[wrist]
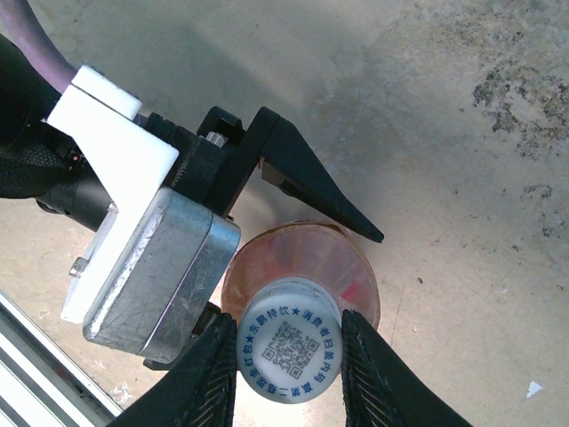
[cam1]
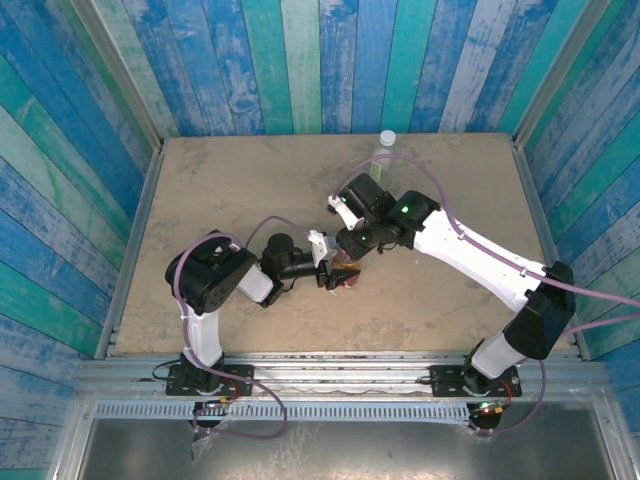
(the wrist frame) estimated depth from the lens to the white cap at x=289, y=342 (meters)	0.094
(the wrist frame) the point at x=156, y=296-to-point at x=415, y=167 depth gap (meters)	0.190
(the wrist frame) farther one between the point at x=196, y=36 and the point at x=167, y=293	point at x=196, y=36
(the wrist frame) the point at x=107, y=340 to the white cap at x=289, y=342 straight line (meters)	0.046
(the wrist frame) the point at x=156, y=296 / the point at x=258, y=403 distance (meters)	0.234
